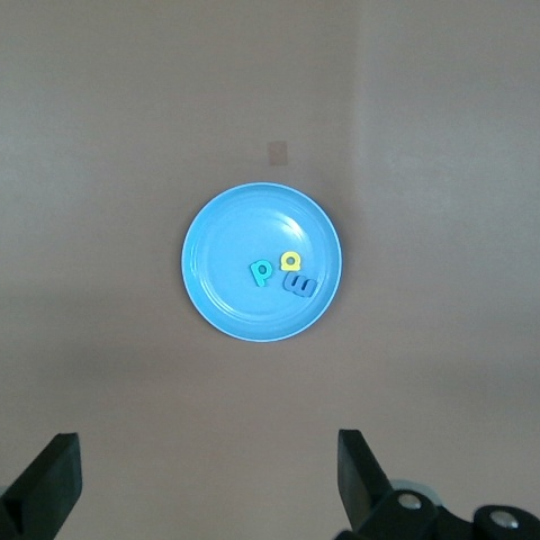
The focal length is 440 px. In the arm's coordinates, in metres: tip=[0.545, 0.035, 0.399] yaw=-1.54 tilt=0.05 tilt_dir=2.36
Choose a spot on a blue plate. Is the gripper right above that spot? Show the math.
Blue plate: pixel (251, 291)
Where the gripper would land: (242, 285)
Gap right in the image ~ 0.012 m
Gap up in the image ~ -0.008 m
Image right, in the arm's axes = (cos(yaw), sin(yaw)) = (cos(-1.54), sin(-1.54)) = (0.031, -1.000)
Image up, in the arm's axes = (-sin(yaw), cos(yaw)) = (1.000, 0.031)
Move = gap right * image right + gap up * image up = 0.012 * (0.031, -1.000) + (-0.008) * (1.000, 0.031) = (-0.008, -0.012) m
Target = tip + move = (0.545, 0.035) + (-0.008, -0.012) = (0.537, 0.023) m
Length of the move = sqrt((-0.008)**2 + (-0.012)**2) = 0.014 m
Lined up (within 0.02 m)? 0.014 < 0.02, so yes
